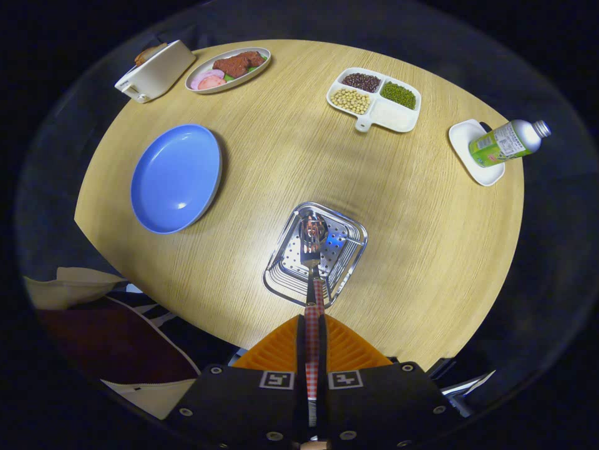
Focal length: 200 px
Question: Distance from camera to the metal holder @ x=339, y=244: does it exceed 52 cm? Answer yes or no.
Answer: no

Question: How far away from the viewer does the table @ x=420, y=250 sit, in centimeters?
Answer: approx. 26.4 cm

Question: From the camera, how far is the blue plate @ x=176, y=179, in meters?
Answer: approx. 0.297 m

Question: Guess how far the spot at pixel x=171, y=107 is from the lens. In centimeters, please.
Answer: approx. 31.2 cm

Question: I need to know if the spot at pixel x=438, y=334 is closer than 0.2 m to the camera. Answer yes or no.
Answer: no

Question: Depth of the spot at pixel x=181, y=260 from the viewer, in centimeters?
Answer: approx. 29.8 cm

